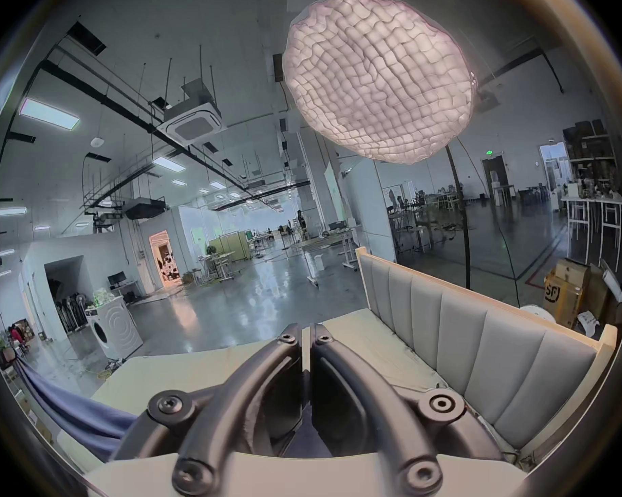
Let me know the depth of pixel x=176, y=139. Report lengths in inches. About 103.1 in
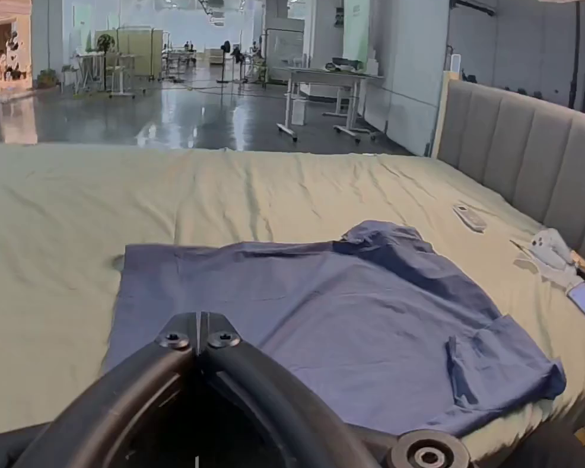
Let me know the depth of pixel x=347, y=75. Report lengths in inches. About 130.0 in
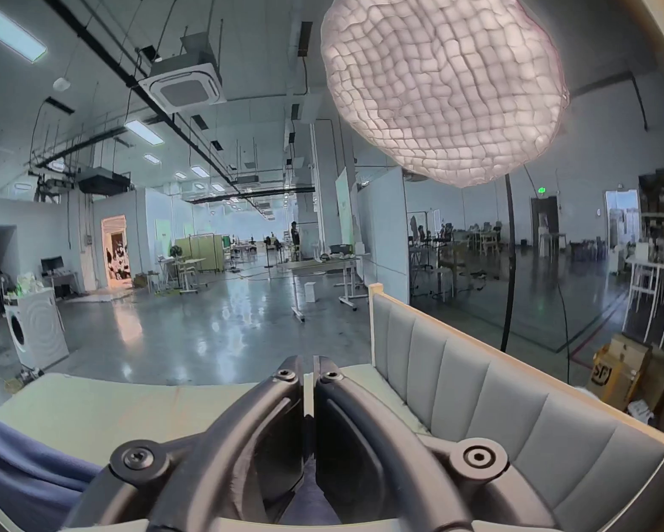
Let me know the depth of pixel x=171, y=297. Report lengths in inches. About 181.8 in
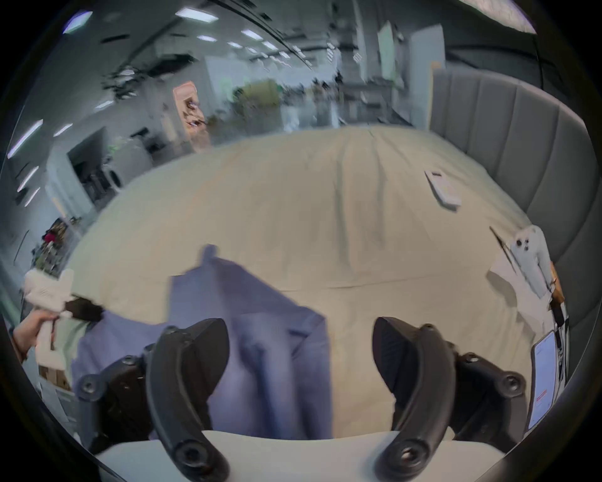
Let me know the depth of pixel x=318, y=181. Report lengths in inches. About 13.0 in
